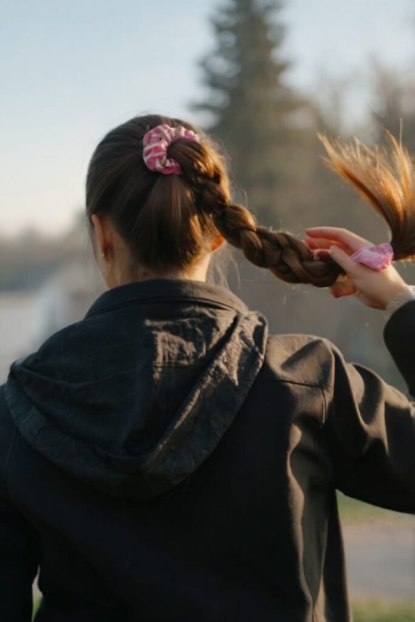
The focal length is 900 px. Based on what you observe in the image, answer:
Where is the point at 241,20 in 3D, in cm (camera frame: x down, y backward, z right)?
(-991, -3059, 116)

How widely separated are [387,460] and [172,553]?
1.41 feet

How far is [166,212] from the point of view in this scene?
169 cm

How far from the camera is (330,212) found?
96.2 ft

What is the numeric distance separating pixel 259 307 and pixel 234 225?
2443cm

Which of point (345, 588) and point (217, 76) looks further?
point (217, 76)

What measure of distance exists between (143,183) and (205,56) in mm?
29843

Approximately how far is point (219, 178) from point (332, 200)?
27782mm

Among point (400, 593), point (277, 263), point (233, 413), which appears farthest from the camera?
point (400, 593)

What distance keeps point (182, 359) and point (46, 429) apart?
27 cm

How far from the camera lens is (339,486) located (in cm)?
172

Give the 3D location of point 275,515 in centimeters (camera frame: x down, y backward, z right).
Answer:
(36, -158, 12)

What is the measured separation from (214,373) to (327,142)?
2.24 ft

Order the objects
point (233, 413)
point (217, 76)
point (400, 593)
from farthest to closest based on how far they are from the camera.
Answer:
point (217, 76) > point (400, 593) > point (233, 413)

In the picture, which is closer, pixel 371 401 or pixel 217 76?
pixel 371 401

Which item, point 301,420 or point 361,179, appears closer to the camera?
point 301,420

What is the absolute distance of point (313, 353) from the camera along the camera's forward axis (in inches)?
65.7

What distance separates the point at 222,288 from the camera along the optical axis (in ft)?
5.63

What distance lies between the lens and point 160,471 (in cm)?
152

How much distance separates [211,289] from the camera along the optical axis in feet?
5.57

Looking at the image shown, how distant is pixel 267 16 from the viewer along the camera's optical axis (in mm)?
30469

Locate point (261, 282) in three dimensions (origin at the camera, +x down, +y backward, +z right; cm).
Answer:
(-82, -2564, 154)

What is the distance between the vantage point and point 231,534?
62.1 inches
